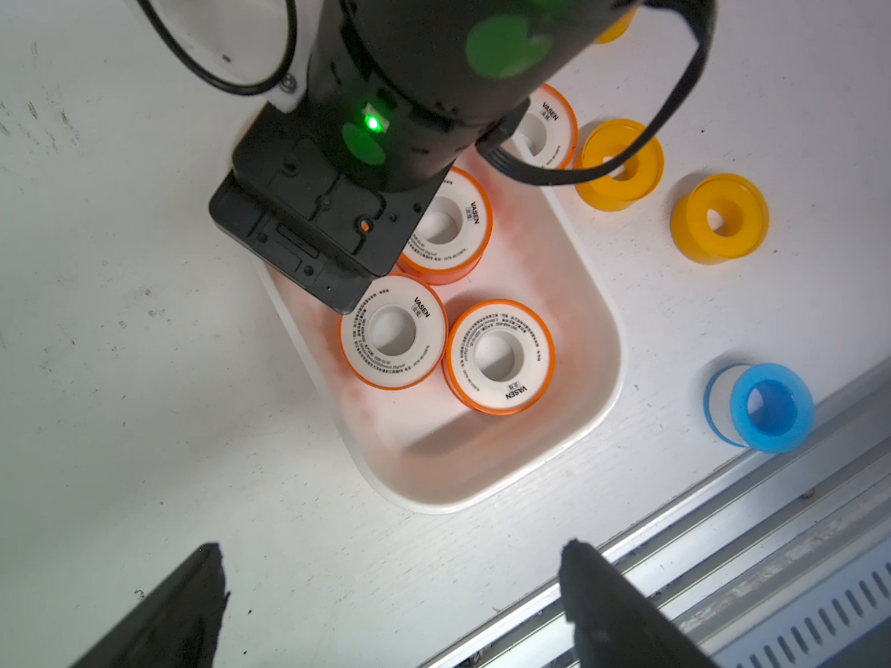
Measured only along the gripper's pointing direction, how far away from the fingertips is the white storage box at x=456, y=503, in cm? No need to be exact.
About 8 cm
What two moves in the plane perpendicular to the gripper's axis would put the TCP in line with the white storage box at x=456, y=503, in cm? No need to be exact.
3 cm to the right, 8 cm down
